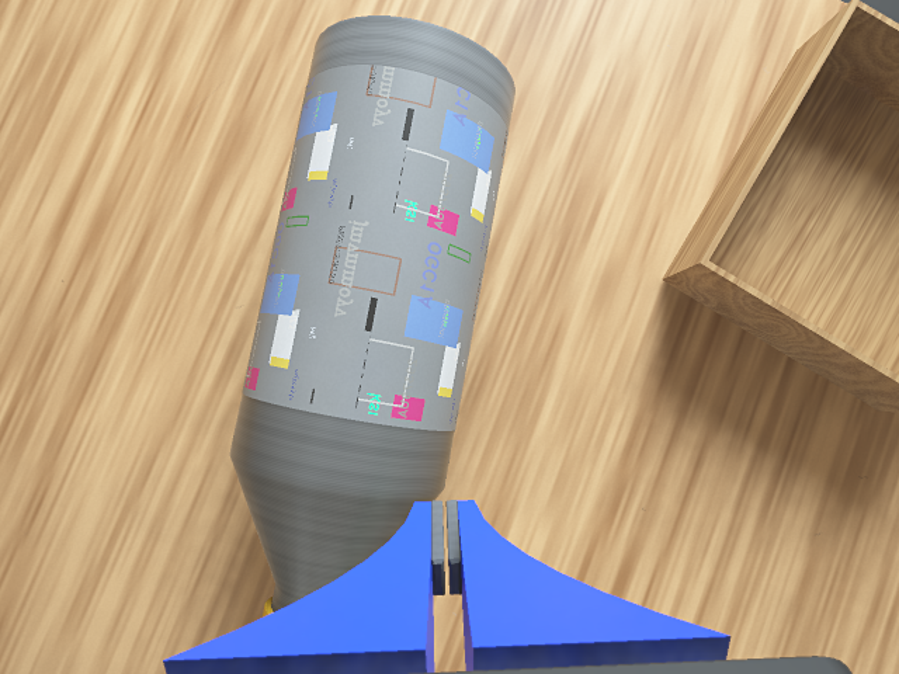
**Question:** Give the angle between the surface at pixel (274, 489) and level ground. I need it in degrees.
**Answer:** 37

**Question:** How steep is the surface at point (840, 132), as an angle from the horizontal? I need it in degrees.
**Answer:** 0

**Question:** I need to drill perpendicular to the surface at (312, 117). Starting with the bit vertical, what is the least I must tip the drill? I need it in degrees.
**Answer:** 48

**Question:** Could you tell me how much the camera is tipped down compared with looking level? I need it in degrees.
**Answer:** 86

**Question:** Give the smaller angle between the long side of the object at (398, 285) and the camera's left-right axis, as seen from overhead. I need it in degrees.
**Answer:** 80

